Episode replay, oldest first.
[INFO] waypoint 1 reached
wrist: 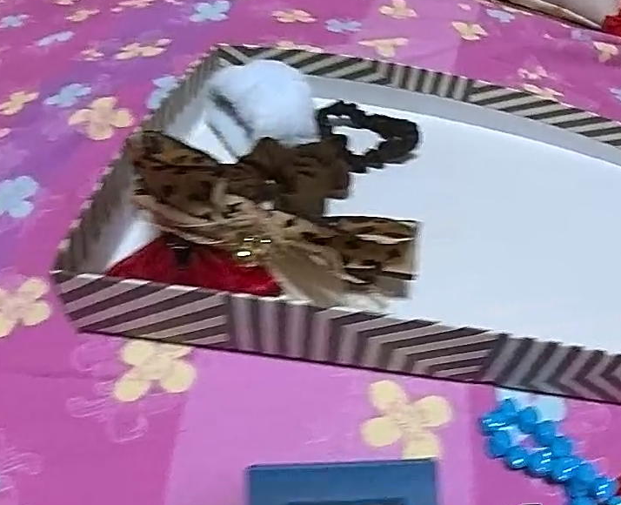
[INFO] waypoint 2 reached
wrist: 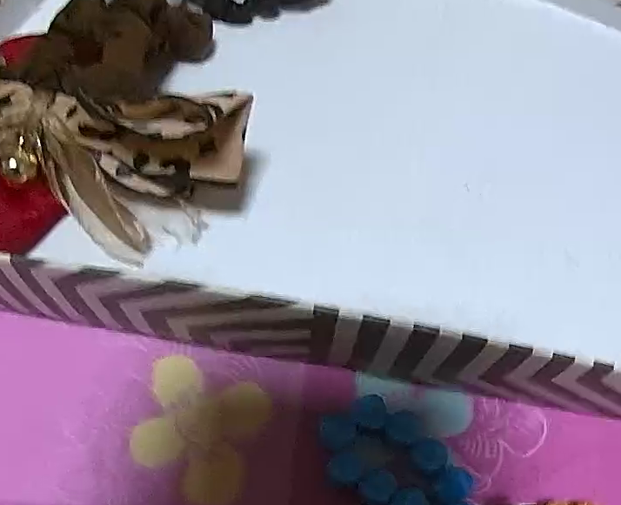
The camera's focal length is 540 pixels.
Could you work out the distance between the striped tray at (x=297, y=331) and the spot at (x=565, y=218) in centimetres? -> Approximately 10.7 cm.
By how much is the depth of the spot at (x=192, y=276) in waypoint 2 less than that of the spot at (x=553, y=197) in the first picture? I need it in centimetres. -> 16.4 cm.
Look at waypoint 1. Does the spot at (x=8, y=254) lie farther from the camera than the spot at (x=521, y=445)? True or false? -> True.
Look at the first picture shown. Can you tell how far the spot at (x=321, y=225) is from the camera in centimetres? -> Approximately 23.1 cm.
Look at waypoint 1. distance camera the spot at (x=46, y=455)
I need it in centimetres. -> Approximately 18.6 cm.
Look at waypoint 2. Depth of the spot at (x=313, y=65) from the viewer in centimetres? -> Approximately 19.9 cm.
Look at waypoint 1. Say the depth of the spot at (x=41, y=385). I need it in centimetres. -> Approximately 20.8 cm.
